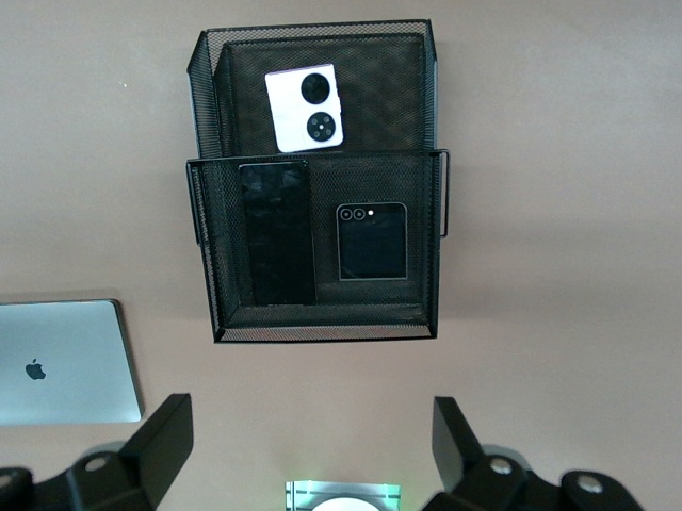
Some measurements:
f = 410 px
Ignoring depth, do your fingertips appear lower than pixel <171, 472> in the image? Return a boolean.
false
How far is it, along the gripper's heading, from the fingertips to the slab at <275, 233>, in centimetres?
28.5
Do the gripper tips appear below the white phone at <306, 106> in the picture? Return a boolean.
true
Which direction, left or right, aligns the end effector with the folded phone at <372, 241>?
right
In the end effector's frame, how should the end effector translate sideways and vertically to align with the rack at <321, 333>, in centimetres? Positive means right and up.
(-1.2, -6.1)
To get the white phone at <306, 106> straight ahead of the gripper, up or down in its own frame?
up
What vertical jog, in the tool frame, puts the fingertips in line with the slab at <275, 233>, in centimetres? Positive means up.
5.2
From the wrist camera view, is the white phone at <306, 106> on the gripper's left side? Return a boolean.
true
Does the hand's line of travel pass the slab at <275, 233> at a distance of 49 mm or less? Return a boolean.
false
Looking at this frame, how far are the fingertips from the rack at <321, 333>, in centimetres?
30.2
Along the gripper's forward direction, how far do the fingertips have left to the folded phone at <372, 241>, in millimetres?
272
